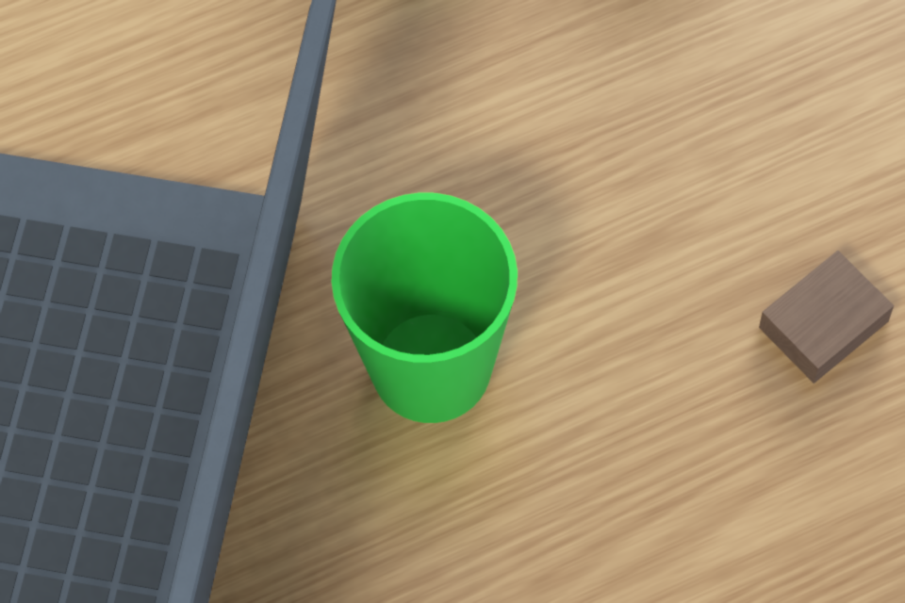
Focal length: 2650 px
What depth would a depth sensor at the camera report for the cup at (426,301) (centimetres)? It's about 110 centimeters away.
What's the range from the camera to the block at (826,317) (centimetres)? It's 109 centimeters away.
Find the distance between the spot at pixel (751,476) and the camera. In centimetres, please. About 108 centimeters.
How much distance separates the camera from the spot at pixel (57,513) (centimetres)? I'd estimate 107 centimeters.
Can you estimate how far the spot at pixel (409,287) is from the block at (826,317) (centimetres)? About 17 centimeters apart.
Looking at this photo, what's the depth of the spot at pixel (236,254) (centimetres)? Approximately 111 centimeters.
